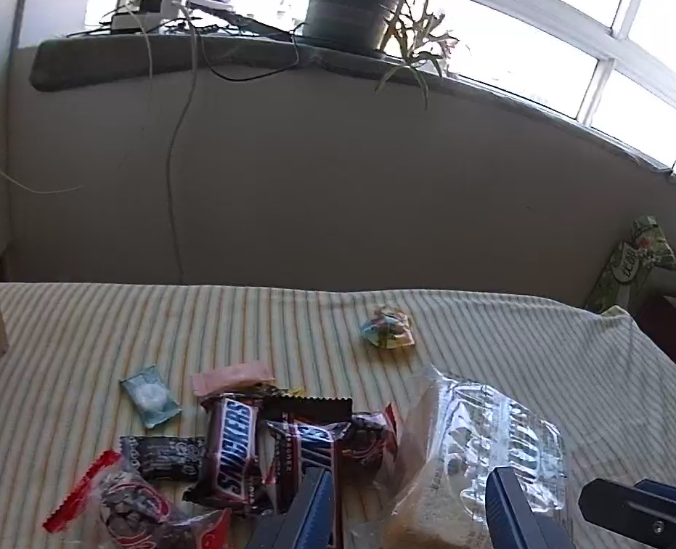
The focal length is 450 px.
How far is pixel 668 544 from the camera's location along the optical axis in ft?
0.321

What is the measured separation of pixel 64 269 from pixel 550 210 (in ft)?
2.856

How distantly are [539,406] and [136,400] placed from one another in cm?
26.9

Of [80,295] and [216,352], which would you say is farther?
[80,295]

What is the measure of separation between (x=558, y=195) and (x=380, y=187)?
352 mm

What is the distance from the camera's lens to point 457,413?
201mm

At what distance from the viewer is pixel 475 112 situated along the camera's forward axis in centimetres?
66.4

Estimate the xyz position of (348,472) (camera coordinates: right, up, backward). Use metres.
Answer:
(0.004, -0.096, -0.205)

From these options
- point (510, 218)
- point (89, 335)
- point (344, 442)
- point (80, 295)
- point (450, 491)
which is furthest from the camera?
point (510, 218)

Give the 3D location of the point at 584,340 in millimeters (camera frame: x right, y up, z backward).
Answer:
(234, -56, -377)

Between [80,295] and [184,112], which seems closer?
[80,295]

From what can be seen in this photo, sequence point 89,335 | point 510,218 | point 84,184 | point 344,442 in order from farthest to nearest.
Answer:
1. point 510,218
2. point 84,184
3. point 89,335
4. point 344,442

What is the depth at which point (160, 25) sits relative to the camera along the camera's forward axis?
0.584 m

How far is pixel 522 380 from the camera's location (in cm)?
31.2

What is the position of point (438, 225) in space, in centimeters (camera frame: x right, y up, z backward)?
(16.8, 8.6, -74.9)

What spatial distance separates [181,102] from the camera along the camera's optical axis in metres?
0.574

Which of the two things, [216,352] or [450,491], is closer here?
[450,491]

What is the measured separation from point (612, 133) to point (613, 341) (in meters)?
1.570

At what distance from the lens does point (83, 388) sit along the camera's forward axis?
230mm

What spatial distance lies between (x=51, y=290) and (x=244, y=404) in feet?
0.683

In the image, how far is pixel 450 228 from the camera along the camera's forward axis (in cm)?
75.7

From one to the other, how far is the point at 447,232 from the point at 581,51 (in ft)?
3.999

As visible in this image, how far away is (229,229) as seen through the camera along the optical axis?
2.218 feet
